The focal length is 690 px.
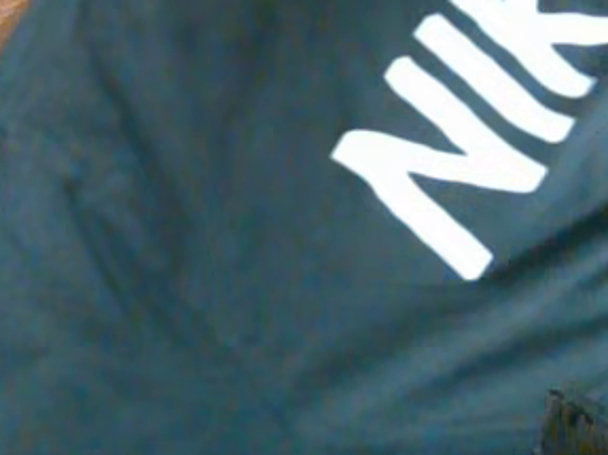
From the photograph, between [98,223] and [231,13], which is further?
[231,13]

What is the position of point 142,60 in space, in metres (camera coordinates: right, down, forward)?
(-0.066, -0.069, 0.273)

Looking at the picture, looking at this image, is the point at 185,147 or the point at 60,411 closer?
the point at 60,411

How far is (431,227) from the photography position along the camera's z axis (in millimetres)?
307

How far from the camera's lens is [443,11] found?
1.092 feet

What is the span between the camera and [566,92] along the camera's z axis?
34.8cm

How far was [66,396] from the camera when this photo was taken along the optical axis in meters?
0.240

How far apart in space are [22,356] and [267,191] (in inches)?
4.52

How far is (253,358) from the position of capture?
0.267 meters

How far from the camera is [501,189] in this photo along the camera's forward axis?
32.3 cm

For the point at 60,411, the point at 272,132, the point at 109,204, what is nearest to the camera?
the point at 60,411

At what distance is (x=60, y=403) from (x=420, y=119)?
193 millimetres

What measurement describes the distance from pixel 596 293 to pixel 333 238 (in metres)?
0.125

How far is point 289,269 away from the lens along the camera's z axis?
0.921ft

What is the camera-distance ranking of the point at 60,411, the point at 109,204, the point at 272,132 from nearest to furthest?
the point at 60,411, the point at 109,204, the point at 272,132

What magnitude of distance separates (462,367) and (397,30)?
152mm

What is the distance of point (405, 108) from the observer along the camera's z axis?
1.034ft

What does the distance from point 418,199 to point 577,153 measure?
0.088 m

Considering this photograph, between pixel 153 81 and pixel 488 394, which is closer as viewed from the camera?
pixel 153 81

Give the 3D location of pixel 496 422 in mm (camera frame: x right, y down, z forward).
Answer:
(77, 79, 298)

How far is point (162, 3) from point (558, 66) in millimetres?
195

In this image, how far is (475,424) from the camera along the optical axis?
294 mm

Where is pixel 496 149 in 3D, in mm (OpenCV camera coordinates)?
(86, -36, 327)
